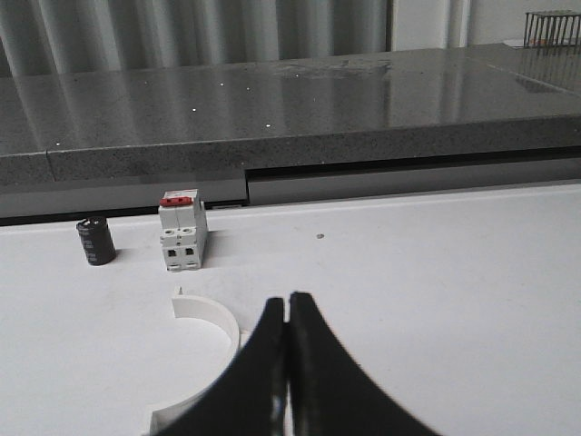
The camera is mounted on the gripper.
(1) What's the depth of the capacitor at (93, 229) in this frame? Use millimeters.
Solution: ~472 millimeters
